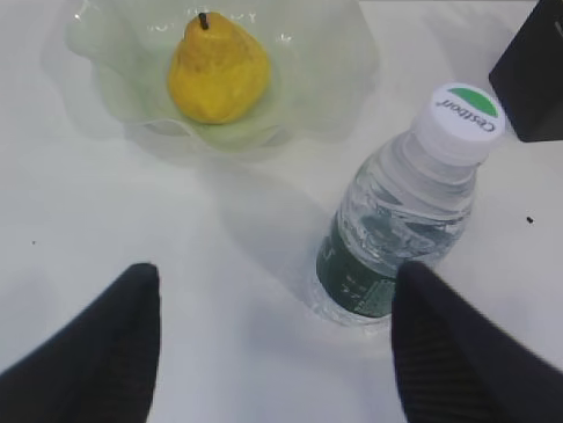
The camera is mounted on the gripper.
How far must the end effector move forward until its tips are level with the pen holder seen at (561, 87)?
30.4 cm ahead.

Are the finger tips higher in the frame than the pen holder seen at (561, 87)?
No.

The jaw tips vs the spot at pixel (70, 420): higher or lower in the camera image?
In the camera image, the jaw tips appear higher than the spot at pixel (70, 420).

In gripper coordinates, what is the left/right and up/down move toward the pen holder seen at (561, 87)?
Move 20.7 cm right and 2.9 cm down.

